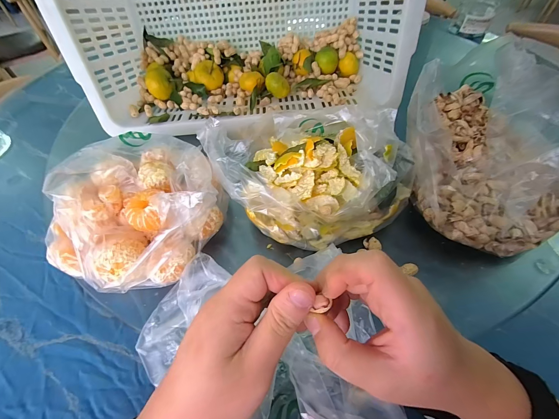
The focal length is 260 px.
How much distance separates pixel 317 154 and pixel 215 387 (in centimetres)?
24.4

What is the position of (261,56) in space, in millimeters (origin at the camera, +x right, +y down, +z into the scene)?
(-39, -322, 549)

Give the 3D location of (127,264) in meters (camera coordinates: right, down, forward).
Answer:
(-0.170, 0.062, 0.292)

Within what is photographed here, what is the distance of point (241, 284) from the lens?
165 millimetres

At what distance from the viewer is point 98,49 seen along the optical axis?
0.431 metres

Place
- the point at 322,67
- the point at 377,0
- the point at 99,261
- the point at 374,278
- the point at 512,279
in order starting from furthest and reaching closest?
1. the point at 322,67
2. the point at 377,0
3. the point at 512,279
4. the point at 99,261
5. the point at 374,278

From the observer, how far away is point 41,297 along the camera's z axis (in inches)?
13.70

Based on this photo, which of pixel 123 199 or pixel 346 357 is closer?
pixel 346 357

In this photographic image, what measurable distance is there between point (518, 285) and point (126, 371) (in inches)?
18.58

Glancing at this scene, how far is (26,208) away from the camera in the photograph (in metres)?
0.442

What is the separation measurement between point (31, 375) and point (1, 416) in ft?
0.124

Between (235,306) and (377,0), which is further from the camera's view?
(377,0)

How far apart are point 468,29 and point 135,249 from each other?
916mm

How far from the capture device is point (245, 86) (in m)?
0.504

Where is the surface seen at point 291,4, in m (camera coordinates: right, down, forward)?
(0.024, -0.399, 0.509)

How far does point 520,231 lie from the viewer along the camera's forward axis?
0.989 ft

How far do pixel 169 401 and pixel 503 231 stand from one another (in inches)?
14.47

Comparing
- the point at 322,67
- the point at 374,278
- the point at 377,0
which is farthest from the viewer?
the point at 322,67

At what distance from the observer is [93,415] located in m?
0.273

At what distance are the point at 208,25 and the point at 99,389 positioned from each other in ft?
2.016

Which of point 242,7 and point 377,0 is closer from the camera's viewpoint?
point 377,0

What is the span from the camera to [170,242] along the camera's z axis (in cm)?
28.8

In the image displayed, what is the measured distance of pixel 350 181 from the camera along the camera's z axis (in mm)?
319
